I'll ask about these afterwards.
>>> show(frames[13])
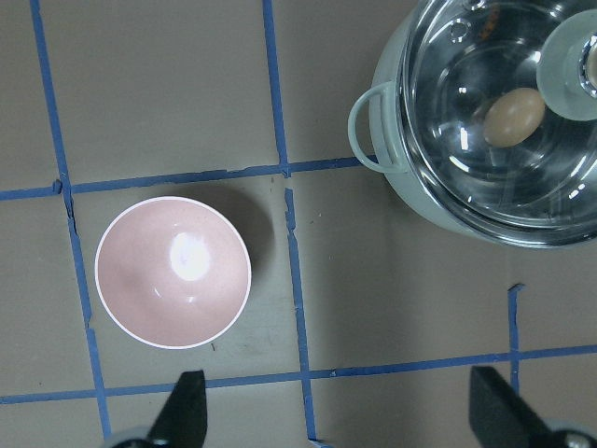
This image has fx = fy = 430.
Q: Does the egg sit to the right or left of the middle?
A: Right
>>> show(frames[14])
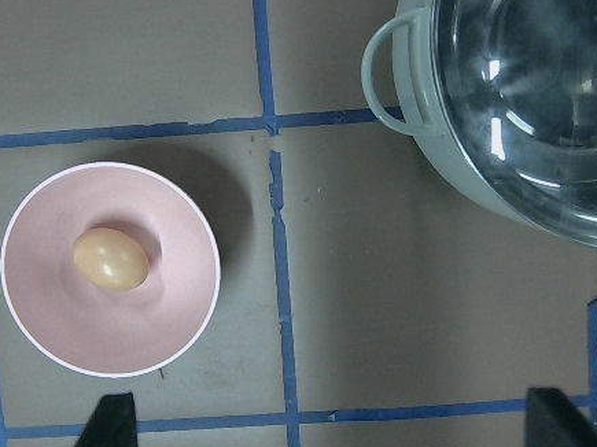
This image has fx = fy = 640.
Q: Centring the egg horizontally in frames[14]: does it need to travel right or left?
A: Right
